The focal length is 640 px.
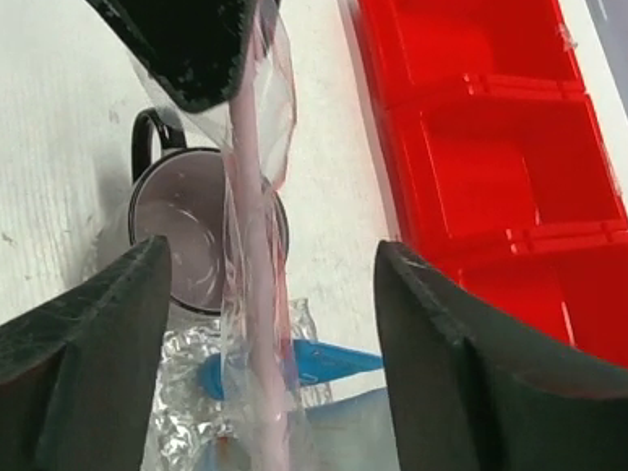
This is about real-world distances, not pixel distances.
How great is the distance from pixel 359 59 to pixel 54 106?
10.04 inches

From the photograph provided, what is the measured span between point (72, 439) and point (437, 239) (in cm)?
40.4

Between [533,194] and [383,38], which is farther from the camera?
[533,194]

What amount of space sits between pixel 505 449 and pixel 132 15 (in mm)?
88

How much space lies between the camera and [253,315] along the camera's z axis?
0.150 m

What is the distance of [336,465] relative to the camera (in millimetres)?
286

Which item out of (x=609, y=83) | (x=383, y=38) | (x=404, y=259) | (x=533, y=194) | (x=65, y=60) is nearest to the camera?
(x=404, y=259)

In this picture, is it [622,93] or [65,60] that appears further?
[622,93]

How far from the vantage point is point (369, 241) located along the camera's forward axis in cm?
48.9

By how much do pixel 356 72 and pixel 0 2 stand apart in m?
0.275

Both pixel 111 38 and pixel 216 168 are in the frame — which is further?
pixel 111 38

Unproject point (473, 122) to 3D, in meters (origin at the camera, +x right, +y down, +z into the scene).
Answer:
(0.131, -0.093, 0.527)

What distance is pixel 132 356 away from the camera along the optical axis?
116 millimetres

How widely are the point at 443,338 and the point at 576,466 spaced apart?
38 mm

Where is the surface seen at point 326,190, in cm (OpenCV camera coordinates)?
(0.9, -3.4, 48.2)

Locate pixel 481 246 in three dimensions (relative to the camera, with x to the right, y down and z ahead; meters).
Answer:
(0.116, 0.007, 0.455)

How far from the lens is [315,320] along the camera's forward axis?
0.449m

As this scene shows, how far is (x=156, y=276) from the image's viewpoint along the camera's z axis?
0.447ft

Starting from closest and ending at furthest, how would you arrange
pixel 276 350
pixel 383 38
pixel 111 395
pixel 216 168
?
pixel 111 395, pixel 276 350, pixel 216 168, pixel 383 38

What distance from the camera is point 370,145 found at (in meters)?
0.514

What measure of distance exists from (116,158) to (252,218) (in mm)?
294

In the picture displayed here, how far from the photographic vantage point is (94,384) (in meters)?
0.093

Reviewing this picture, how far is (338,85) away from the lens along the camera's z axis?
1.686 feet
